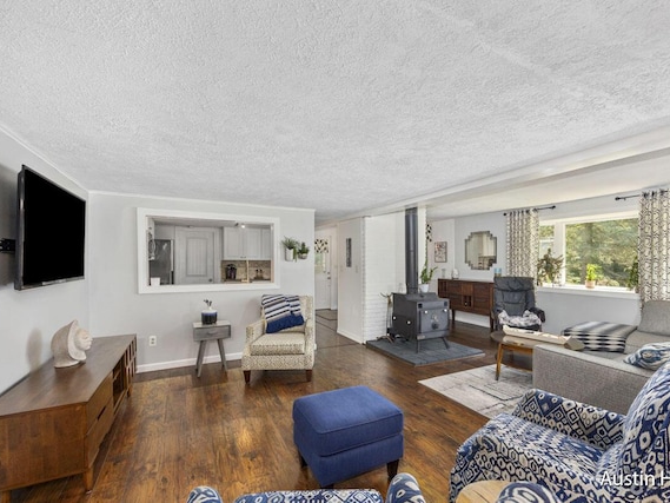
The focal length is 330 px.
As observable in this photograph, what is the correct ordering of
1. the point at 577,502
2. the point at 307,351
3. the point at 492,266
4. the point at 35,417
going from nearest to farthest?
the point at 577,502, the point at 35,417, the point at 307,351, the point at 492,266

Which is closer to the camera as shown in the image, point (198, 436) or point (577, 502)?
point (577, 502)

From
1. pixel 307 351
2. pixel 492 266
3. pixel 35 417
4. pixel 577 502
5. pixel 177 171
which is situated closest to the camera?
pixel 577 502

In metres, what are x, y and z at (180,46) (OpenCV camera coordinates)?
(-0.55, -0.74, 1.23)

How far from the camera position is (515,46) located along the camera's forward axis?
1.18 m

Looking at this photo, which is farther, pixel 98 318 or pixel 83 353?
pixel 98 318

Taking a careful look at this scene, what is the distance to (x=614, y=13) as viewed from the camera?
1.00m

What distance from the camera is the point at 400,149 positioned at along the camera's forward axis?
2.31m

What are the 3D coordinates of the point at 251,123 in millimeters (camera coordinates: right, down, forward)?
(-469, -729, 1906)

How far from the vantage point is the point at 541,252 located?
5.63 meters

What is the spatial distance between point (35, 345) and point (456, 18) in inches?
125

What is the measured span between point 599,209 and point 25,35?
6031 millimetres

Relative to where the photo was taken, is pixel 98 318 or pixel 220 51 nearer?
pixel 220 51

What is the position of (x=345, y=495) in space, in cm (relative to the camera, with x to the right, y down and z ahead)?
(4, 91, 124)

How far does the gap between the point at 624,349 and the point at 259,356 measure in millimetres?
3633

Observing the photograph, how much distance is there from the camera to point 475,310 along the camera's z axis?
5975 mm

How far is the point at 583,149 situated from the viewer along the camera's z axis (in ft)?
7.29

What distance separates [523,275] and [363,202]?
10.8 feet

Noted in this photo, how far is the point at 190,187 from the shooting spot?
142 inches

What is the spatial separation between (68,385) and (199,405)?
47.4 inches

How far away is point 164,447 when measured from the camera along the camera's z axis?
7.94ft

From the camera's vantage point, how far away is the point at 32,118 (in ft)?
6.22

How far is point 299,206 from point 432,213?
2920 mm
